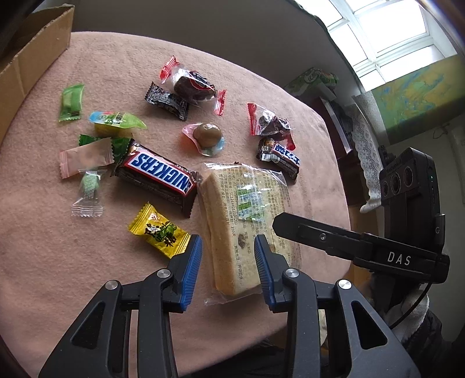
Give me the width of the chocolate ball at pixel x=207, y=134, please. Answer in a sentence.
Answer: I'd say 1.0 inches.
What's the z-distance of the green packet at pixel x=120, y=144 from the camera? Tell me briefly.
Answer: 4.7 inches, roughly.
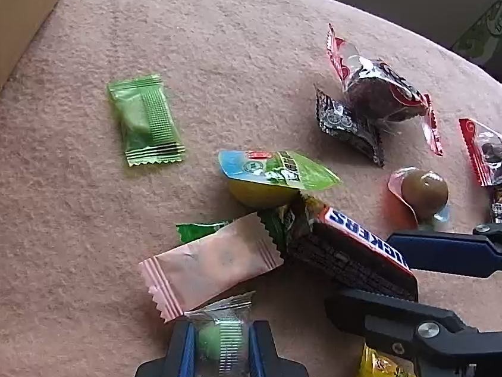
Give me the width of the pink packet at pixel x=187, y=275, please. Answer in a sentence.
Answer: I'd say 0.8 inches.
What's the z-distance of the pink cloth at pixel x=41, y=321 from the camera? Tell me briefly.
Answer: 4.3 inches, roughly.
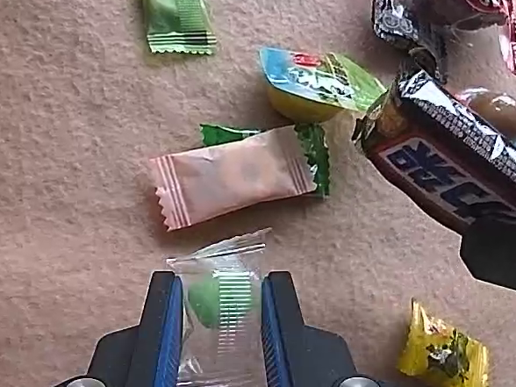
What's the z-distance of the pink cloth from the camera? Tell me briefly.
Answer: 5.5 inches, roughly.
